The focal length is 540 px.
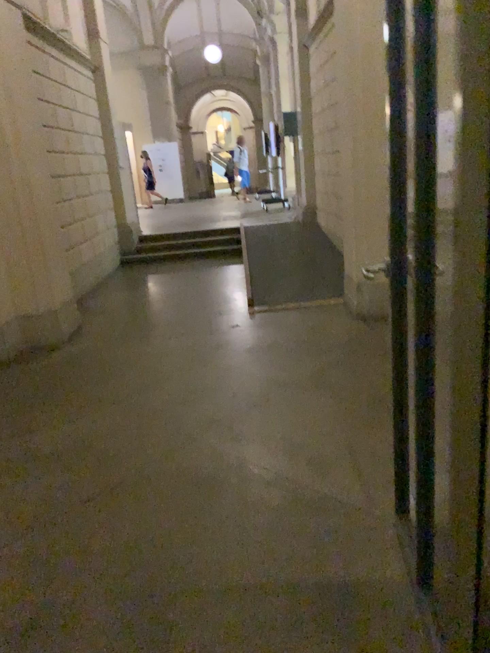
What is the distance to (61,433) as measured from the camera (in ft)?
10.4

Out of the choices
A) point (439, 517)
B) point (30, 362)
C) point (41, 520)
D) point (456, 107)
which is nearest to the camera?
point (456, 107)

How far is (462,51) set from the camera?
975 mm

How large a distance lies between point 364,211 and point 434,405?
3596mm

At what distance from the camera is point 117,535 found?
87.4 inches

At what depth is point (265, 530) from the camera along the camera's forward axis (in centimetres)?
216

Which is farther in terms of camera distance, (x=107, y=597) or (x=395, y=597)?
(x=107, y=597)

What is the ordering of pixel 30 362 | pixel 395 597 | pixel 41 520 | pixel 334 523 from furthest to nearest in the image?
pixel 30 362 → pixel 41 520 → pixel 334 523 → pixel 395 597

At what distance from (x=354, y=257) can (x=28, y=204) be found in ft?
9.40

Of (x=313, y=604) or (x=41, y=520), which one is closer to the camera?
(x=313, y=604)

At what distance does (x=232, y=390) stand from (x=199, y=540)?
1454 millimetres

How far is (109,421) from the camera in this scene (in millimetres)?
3258

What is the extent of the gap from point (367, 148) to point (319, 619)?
3.65 meters

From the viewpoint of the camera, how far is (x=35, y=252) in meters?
4.85

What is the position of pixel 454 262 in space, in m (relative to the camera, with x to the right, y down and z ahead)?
(0.42, -0.11, 1.09)

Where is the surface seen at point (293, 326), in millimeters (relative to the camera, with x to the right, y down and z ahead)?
(430, 62, 4691)

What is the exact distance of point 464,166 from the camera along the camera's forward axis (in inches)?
39.4

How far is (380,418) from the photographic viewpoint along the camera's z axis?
9.84 feet

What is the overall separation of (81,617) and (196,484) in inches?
31.8

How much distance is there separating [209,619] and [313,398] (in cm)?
170

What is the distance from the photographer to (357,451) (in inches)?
106

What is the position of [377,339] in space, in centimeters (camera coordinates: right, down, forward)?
(105, 16, 424)

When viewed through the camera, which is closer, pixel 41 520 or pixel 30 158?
pixel 41 520
